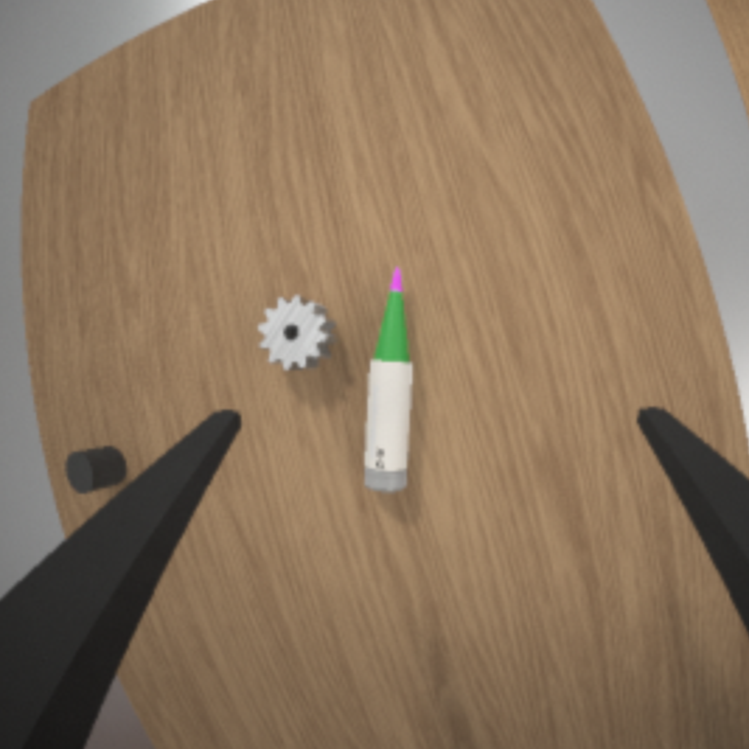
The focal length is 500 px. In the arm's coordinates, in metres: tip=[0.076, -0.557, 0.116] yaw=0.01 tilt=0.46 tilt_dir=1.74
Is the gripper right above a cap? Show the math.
Cap: pixel (96, 469)
Spot straight below the gripper: (455, 400)
Error right in the picture ≈ -0.169 m
Error up in the picture ≈ -0.036 m
Picture right, in the arm's axes = (cos(yaw), sin(yaw)) = (cos(0.01), sin(0.01)) = (1.000, 0.010)
Picture up, in the arm's axes = (-sin(yaw), cos(yaw)) = (-0.010, 1.000)
Move = error right × picture right + error up × picture up = -0.169 × (1.000, 0.010) + (-0.036) × (-0.010, 1.000) = (-0.169, -0.038) m
New position = tip + move = (0.076, -0.557) + (-0.169, -0.038) = (-0.093, -0.595) m
Length of the move = √((-0.169)² + (-0.038)²) = 0.173 m
Lined up (within 0.02 m)? 0.173 ≥ 0.02, so no
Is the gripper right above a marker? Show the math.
Marker: pixel (388, 399)
Spot straight below the gripper: (455, 400)
Error right in the picture ≈ -0.025 m
Error up in the picture ≈ 0.002 m
Picture right, in the arm's axes = (cos(yaw), sin(yaw)) = (cos(0.01), sin(0.01)) = (1.000, 0.010)
Picture up, in the arm's axes = (-sin(yaw), cos(yaw)) = (-0.010, 1.000)
Move = error right × picture right + error up × picture up = -0.025 × (1.000, 0.010) + 0.002 × (-0.010, 1.000) = (-0.025, 0.002) m
New position = tip + move = (0.076, -0.557) + (-0.025, 0.002) = (0.051, -0.555) m
Length of the move = √((-0.025)² + 0.002²) = 0.025 m
Lined up (within 0.02 m)? 0.025 ≥ 0.02, so no
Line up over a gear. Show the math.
Gear: pixel (309, 332)
Spot straight below the gripper: (455, 400)
Error right in the picture ≈ -0.058 m
Error up in the picture ≈ 0.029 m
Picture right, in the arm's axes = (cos(yaw), sin(yaw)) = (cos(0.01), sin(0.01)) = (1.000, 0.010)
Picture up, in the arm's axes = (-sin(yaw), cos(yaw)) = (-0.010, 1.000)
Move = error right × picture right + error up × picture up = -0.058 × (1.000, 0.010) + 0.029 × (-0.010, 1.000) = (-0.058, 0.028) m
New position = tip + move = (0.076, -0.557) + (-0.058, 0.028) = (0.018, -0.529) m
Length of the move = √((-0.058)² + 0.028²) = 0.064 m
Already lined up (within 0.02 m)? 0.064 ≥ 0.02, so no
